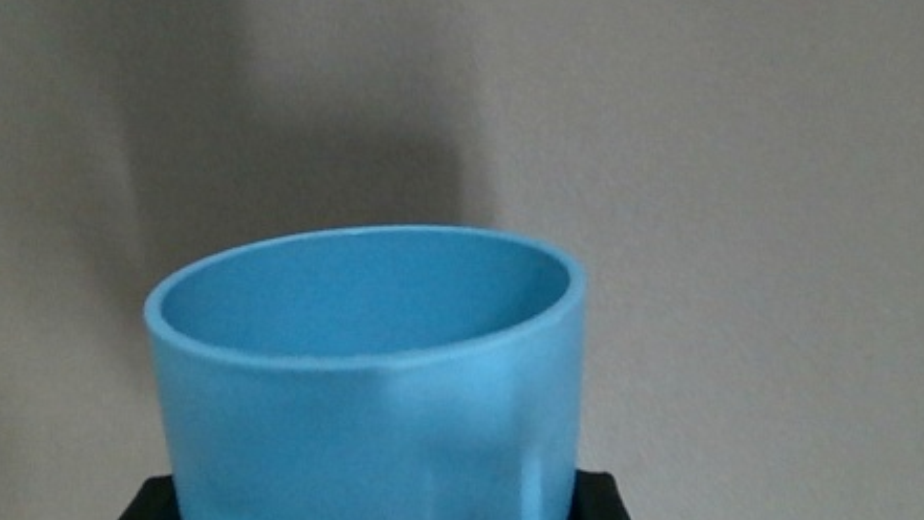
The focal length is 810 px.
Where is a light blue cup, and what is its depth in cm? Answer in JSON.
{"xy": [371, 382], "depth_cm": 11.5}
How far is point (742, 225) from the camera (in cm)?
21.4
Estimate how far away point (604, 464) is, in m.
0.215
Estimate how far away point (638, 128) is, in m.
0.207
